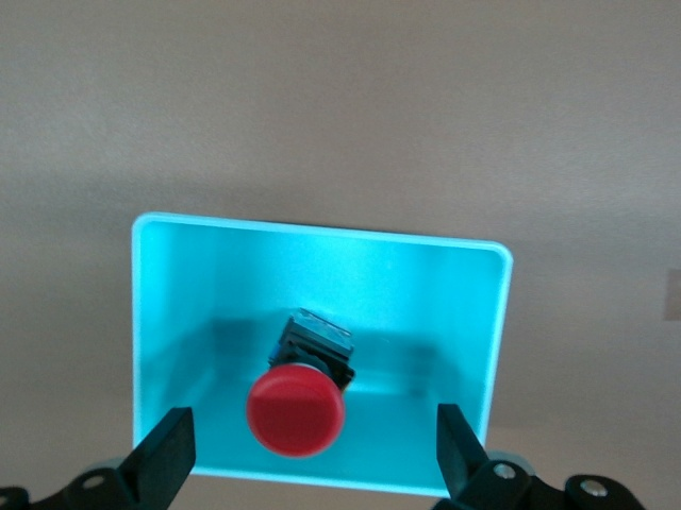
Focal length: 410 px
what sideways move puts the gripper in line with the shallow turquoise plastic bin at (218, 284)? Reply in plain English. 59 mm left to line up with the shallow turquoise plastic bin.
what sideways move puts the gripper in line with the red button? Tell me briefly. 8 mm left to line up with the red button.
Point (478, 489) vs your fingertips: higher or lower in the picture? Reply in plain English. In the picture, point (478, 489) appears lower than the fingertips.
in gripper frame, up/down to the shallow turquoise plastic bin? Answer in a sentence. Go 43 mm up.
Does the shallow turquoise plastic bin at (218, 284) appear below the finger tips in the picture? No.
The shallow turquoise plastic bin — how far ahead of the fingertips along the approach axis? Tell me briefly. Roughly 68 mm ahead of the tips.
